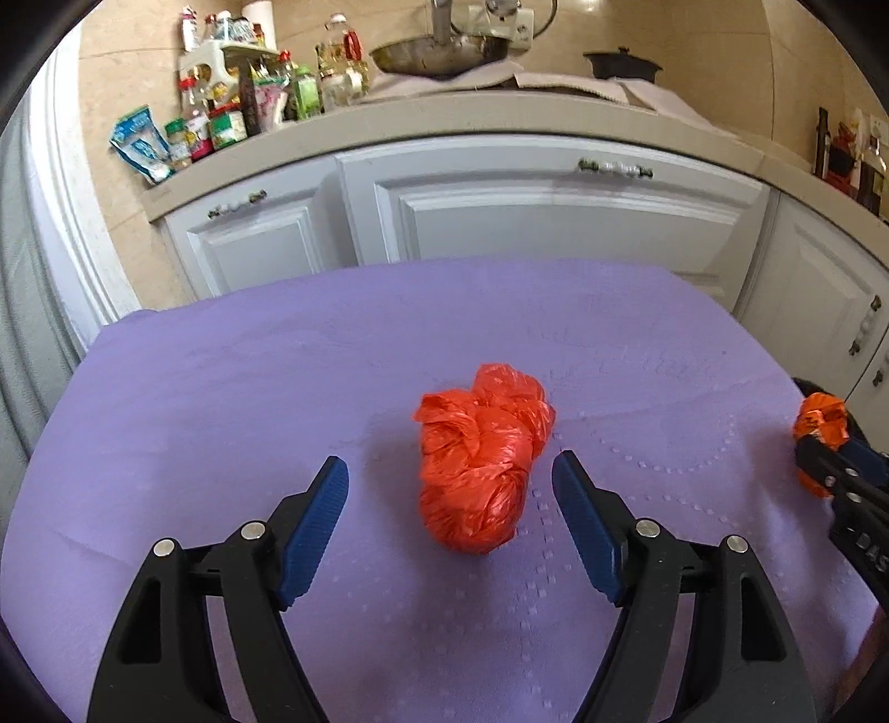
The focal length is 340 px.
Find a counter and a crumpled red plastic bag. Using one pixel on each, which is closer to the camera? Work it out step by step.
Counter: pixel (389, 117), depth ≈ 36.4 cm
Crumpled red plastic bag: pixel (481, 456), depth ≈ 11.6 cm
Comparison: 11.6 < 36.4
Answer: crumpled red plastic bag
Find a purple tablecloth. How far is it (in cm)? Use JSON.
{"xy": [223, 401], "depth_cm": 19.7}
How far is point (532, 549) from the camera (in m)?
0.123
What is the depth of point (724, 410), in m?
0.156
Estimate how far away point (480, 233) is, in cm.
46.0
